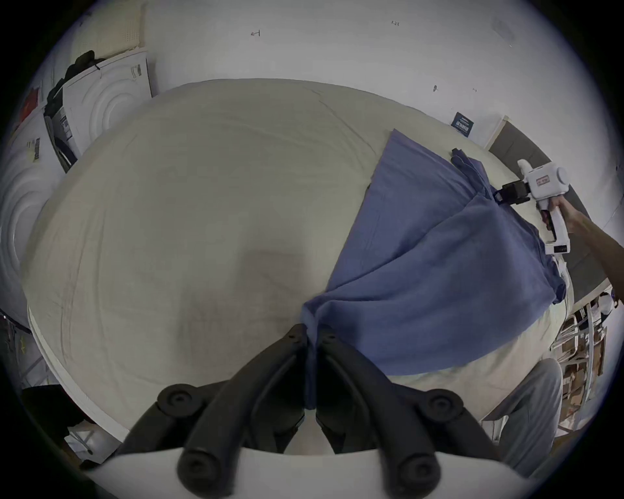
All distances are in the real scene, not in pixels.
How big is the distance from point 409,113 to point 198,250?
0.872 m

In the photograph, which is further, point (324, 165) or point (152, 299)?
point (324, 165)

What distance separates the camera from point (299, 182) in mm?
184

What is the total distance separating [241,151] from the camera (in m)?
0.202

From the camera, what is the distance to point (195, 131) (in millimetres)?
229

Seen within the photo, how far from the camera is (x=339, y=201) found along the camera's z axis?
184 millimetres

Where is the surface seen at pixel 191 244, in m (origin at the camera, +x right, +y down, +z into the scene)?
(-0.104, -0.005, 0.138)

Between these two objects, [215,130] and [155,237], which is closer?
[155,237]

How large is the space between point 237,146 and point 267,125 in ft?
0.267

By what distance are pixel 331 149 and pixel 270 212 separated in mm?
137

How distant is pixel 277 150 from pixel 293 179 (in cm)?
6.3

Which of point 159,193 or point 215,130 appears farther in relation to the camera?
point 215,130

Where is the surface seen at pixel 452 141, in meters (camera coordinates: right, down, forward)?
(0.517, -0.402, 0.470)

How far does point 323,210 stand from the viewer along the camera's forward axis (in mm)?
174

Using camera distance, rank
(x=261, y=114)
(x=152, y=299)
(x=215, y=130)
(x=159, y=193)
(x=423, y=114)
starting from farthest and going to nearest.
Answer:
1. (x=423, y=114)
2. (x=261, y=114)
3. (x=215, y=130)
4. (x=159, y=193)
5. (x=152, y=299)

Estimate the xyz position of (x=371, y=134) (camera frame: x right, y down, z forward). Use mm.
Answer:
(108, -212, 284)

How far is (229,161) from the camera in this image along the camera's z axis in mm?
189

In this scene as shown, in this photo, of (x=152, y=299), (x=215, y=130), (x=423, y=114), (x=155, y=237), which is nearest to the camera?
(x=152, y=299)

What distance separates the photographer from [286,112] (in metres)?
0.290

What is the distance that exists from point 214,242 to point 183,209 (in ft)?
0.187

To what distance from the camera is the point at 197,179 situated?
0.558 feet

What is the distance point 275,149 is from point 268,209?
0.334 ft

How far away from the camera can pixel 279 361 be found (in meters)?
0.069
